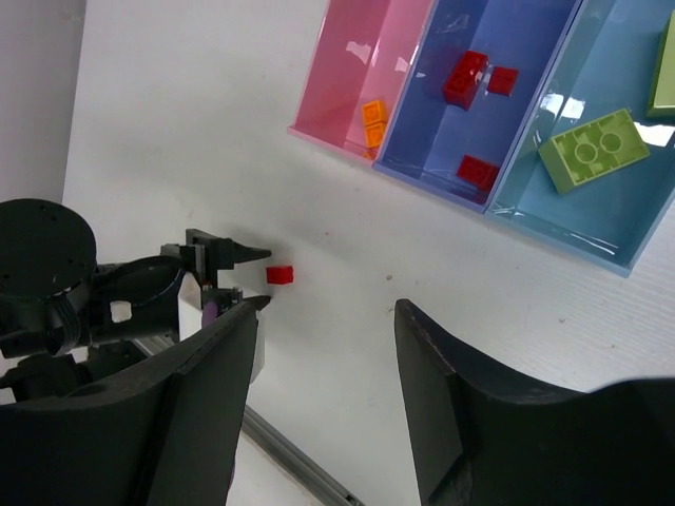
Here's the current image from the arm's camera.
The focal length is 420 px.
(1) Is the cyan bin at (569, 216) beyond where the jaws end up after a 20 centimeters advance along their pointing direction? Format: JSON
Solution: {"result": false}
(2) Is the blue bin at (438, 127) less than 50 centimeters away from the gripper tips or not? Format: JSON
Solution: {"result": true}
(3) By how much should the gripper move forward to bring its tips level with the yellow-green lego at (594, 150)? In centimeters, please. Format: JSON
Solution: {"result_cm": 11.8}
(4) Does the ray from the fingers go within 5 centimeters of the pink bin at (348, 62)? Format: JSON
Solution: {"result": true}
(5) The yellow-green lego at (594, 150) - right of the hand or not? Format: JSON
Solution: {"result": true}
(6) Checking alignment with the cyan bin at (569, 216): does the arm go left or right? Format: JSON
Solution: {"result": "right"}
